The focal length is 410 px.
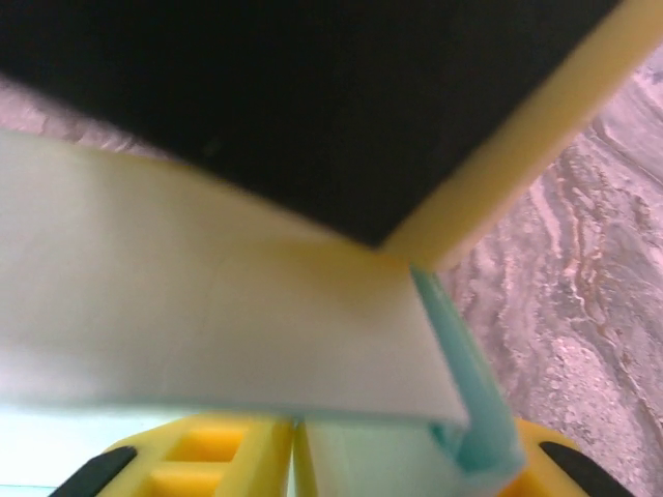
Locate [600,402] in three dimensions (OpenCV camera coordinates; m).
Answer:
(0.112, 0.064, 0.168)

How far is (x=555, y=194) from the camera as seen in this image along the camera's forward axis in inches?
9.23

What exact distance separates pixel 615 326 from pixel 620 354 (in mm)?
15

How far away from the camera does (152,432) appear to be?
2.72 inches

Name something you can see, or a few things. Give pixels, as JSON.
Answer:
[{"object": "box wall", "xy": [208, 312]}]

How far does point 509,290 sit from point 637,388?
0.227ft

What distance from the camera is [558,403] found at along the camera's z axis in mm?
163

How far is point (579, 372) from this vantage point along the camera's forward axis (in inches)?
6.83

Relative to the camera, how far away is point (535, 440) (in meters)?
0.064

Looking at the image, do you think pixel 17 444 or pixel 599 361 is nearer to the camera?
pixel 17 444

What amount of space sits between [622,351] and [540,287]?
0.046 meters

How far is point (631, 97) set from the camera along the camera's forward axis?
33.1 cm

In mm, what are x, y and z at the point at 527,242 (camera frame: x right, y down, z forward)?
(100, -3, 207)

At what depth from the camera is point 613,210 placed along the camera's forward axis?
0.242 m

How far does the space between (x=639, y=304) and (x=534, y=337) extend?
75 mm

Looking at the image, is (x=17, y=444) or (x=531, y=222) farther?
(x=531, y=222)

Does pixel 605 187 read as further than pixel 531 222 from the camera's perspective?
Yes

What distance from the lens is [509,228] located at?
0.208 m
